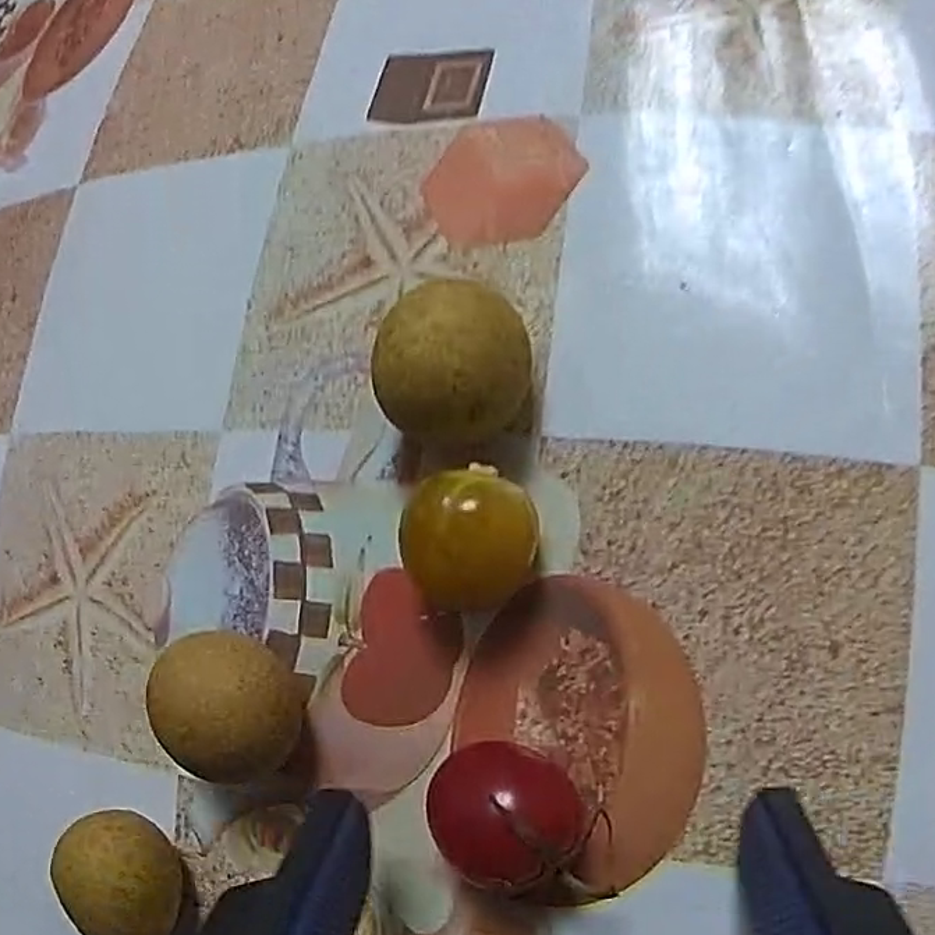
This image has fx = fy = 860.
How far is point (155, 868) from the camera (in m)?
0.134
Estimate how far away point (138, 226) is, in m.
0.167
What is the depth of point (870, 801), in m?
0.124
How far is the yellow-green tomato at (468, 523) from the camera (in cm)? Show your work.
Real span ~ 2.1 cm
Endpoints: (468, 467), (468, 609)
Apparent span = 609 - 467 = 142 px
Depth = focal length * real span / apparent span = 860 * 2.1 / 142 = 12.7 cm
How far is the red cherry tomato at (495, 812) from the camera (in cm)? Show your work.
Real span ~ 2.4 cm
Endpoints: (432, 777), (575, 857)
Apparent span = sqrt((575 - 432)**2 + (857 - 777)**2) = 164 px
Depth = focal length * real span / apparent span = 860 * 2.4 / 164 = 12.6 cm
